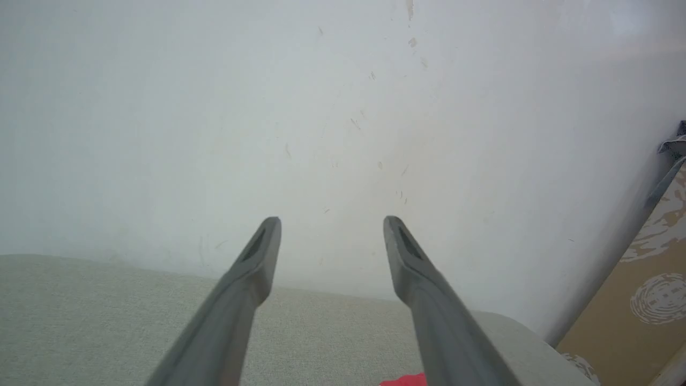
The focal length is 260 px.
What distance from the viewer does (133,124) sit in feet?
1.467

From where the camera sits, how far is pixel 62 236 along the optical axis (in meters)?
0.474

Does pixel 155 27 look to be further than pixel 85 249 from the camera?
No

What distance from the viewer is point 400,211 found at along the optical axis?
63.2cm

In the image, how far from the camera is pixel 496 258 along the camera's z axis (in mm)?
759

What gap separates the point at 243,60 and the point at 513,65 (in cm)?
57.8

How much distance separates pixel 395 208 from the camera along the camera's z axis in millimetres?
626

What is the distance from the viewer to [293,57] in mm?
477

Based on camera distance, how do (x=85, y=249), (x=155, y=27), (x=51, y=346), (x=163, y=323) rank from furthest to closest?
1. (x=85, y=249)
2. (x=155, y=27)
3. (x=163, y=323)
4. (x=51, y=346)

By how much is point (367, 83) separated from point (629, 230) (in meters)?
1.086

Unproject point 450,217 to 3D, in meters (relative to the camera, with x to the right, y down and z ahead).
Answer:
(0.280, 0.076, 0.675)

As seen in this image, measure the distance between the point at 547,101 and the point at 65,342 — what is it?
954 mm

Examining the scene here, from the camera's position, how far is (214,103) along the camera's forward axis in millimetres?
469

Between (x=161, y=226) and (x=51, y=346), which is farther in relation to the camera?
(x=161, y=226)

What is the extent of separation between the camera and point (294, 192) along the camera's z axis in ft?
1.823

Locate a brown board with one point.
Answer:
[649, 289]

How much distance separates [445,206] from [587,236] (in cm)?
57.3

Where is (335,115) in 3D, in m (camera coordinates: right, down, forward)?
(-0.011, -0.144, 0.526)
